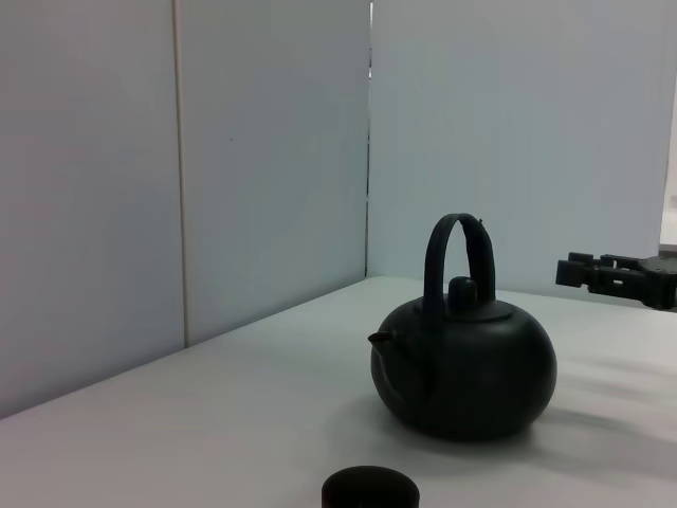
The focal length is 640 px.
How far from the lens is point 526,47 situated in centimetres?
83.4

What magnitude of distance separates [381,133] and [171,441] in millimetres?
617

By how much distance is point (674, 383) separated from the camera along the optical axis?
56.2 centimetres

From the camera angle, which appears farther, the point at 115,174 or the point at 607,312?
the point at 607,312

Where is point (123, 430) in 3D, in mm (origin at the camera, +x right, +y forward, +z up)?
(-152, 475, -127)

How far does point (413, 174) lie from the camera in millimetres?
940

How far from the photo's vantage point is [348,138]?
90.6 cm

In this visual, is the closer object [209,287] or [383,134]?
[209,287]

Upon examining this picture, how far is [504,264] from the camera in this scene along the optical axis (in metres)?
0.900

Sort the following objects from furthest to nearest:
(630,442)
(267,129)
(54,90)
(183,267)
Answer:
(267,129) → (183,267) → (54,90) → (630,442)

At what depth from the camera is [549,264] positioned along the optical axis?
2.859ft

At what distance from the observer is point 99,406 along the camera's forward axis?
51.6 centimetres

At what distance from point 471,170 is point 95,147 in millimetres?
529

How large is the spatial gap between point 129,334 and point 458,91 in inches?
21.68

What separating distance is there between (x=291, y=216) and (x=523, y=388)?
17.07 inches

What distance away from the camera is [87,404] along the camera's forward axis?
0.521m

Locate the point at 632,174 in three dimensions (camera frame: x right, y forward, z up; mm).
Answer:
(370, 802, 102)

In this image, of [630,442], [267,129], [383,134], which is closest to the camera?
[630,442]

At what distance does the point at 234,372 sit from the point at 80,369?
0.131 metres

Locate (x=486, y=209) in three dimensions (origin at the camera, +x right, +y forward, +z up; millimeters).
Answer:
(215, 897, 66)

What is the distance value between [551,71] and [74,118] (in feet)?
1.917

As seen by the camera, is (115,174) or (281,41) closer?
(115,174)

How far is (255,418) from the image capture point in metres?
0.494
